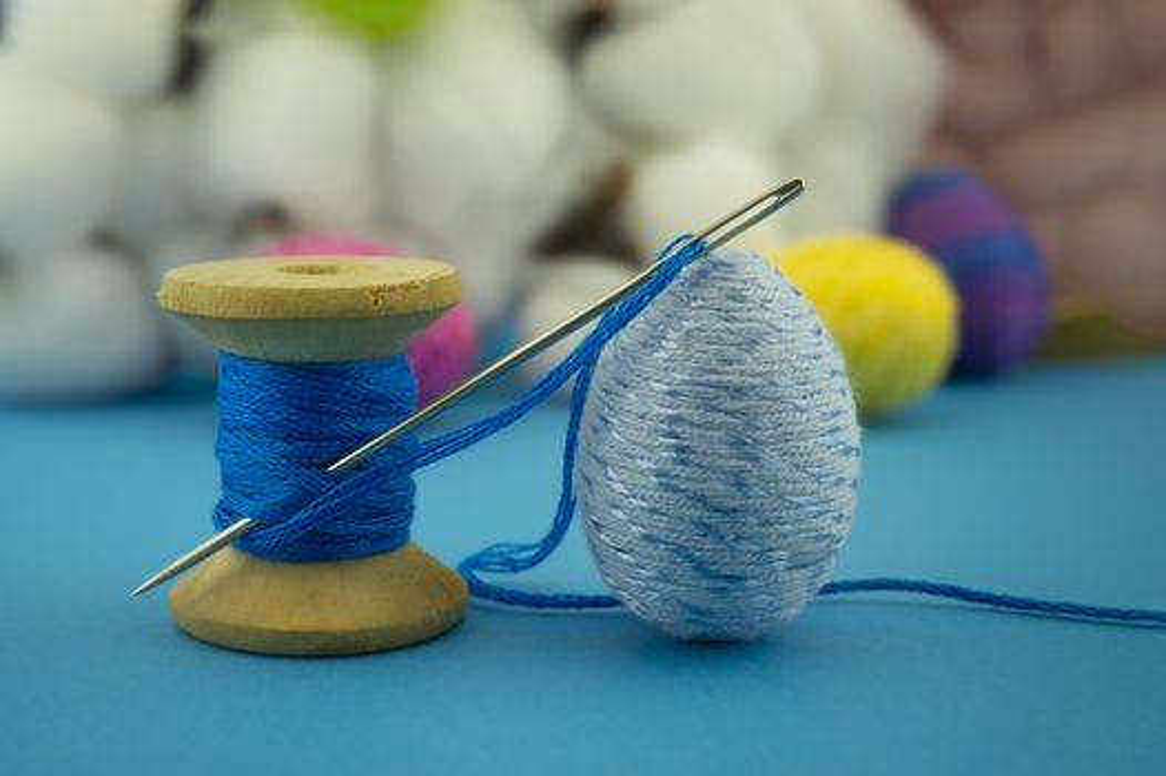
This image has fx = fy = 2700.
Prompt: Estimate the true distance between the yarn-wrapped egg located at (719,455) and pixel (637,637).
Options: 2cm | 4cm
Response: 2cm

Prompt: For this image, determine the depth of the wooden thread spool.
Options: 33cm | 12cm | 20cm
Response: 20cm

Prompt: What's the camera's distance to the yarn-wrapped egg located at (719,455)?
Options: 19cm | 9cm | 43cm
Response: 19cm

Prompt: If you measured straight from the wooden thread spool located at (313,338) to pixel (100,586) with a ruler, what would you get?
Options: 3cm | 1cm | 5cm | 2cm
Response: 3cm

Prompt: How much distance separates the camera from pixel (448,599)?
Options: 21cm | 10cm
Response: 21cm

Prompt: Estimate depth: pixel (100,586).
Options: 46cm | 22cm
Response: 22cm

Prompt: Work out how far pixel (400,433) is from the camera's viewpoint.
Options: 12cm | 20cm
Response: 20cm

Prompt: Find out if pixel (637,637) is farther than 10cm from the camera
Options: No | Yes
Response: Yes

